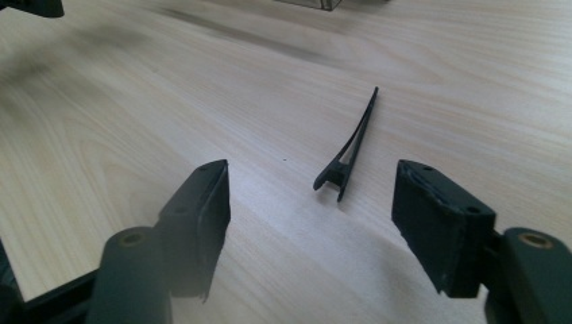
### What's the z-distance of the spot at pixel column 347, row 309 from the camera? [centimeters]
11.9

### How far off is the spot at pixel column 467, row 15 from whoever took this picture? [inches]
8.1

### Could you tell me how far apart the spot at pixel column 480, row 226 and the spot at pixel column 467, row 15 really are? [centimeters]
20.3

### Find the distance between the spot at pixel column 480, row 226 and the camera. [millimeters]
66

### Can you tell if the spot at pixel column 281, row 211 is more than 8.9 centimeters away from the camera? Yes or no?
yes

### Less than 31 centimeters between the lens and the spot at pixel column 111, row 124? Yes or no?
yes

